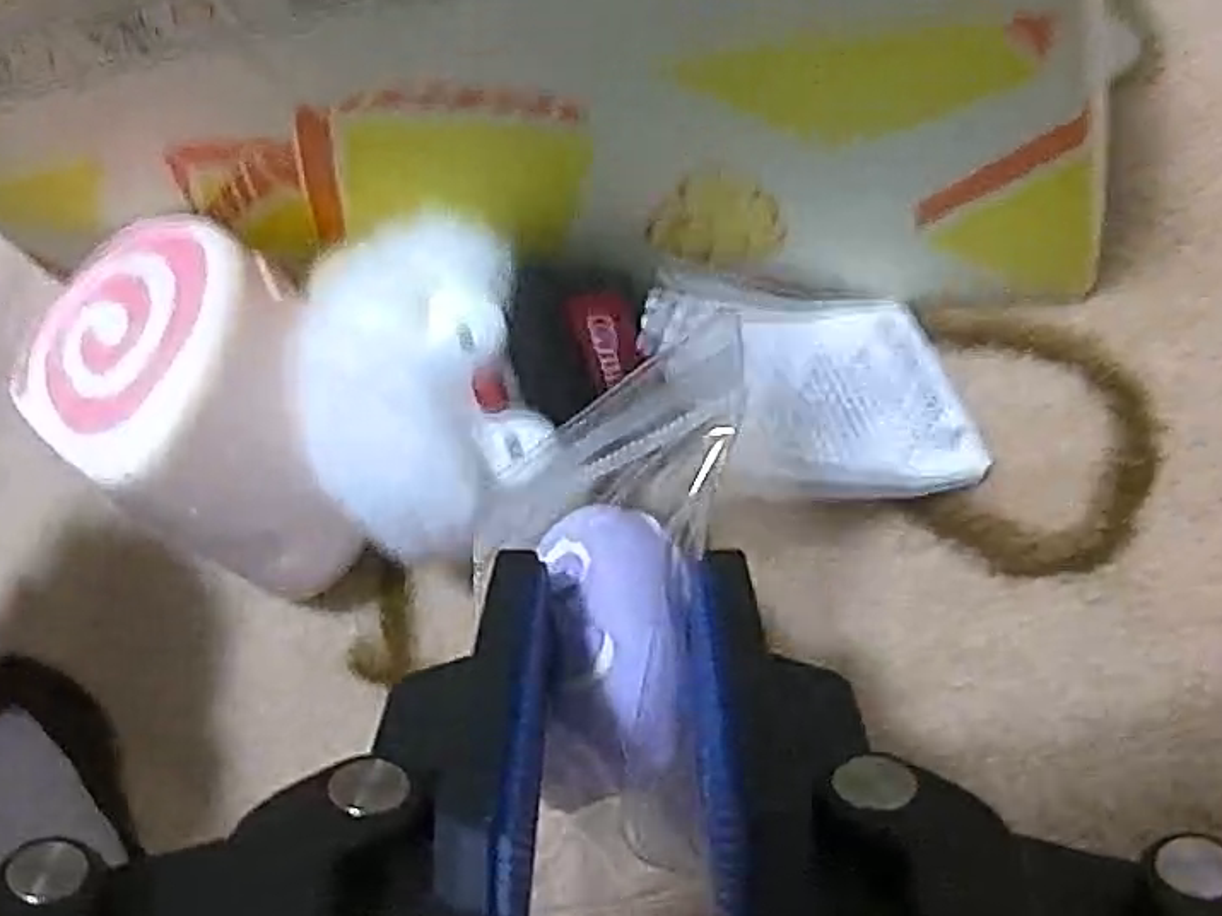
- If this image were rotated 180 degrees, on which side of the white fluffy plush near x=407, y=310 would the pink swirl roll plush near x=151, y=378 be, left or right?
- Right.
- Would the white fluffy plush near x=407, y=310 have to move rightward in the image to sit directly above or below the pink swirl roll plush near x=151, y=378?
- No.
